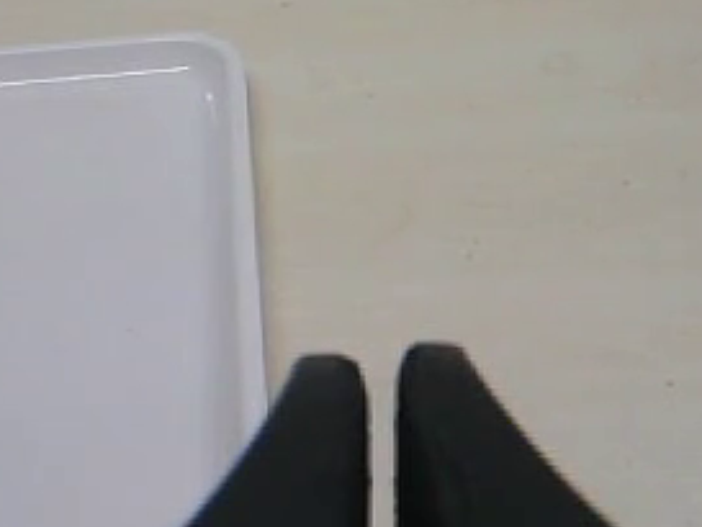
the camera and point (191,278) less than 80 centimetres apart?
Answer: Yes
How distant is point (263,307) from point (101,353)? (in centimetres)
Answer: Roughly 5.2 centimetres
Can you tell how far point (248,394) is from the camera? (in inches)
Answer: Roughly 14.5 inches
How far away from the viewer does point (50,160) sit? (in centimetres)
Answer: Roughly 46.6 centimetres
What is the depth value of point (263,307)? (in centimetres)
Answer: Roughly 40.1 centimetres
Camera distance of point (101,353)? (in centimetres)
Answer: Roughly 39.1 centimetres
